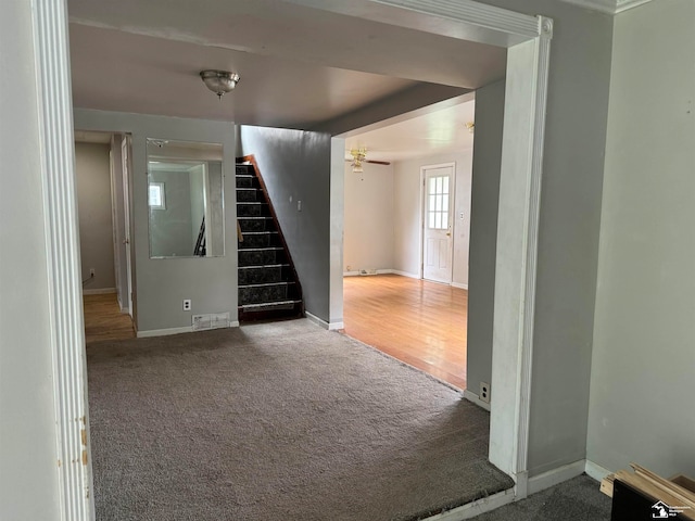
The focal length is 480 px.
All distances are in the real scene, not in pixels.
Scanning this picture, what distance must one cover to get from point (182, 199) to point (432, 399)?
3.07 m

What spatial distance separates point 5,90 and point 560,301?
6.80 ft

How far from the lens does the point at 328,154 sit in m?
4.67

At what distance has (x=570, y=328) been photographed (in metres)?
2.15

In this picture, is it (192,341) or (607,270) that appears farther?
(192,341)

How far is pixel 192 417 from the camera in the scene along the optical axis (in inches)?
110

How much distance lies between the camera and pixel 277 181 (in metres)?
5.86

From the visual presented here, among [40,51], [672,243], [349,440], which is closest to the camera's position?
[40,51]

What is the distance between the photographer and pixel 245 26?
1921 mm

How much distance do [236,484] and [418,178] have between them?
718 centimetres

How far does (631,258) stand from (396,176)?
728 cm

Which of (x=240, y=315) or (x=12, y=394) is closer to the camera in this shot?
(x=12, y=394)

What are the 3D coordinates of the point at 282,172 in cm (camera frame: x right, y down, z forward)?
(-77, -105, 569)

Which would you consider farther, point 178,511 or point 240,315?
point 240,315

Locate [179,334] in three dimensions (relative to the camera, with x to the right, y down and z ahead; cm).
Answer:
(-160, 71, 458)

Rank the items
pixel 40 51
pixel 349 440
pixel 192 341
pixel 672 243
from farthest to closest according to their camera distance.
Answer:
pixel 192 341 → pixel 349 440 → pixel 672 243 → pixel 40 51

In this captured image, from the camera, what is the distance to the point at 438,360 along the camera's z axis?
3941 millimetres

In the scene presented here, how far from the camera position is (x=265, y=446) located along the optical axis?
8.04ft

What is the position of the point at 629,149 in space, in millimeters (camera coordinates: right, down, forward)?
(1191, -471, 2023)

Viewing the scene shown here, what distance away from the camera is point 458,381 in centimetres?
347

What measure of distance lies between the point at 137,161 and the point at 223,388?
2389mm

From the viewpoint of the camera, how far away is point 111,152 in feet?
19.4

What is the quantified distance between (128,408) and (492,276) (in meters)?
2.35
